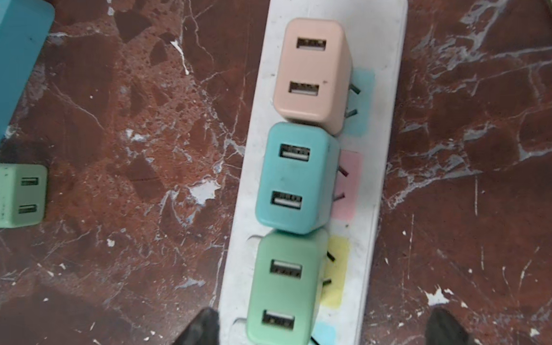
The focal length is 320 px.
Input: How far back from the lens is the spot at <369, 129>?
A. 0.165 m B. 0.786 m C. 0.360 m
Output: A
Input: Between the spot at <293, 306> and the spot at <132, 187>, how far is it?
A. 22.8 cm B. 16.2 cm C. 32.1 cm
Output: B
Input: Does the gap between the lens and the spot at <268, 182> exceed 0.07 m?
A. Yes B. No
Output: A
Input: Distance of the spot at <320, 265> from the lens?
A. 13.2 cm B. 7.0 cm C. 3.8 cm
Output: A
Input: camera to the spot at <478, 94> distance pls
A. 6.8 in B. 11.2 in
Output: A
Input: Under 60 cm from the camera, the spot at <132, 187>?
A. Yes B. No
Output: A
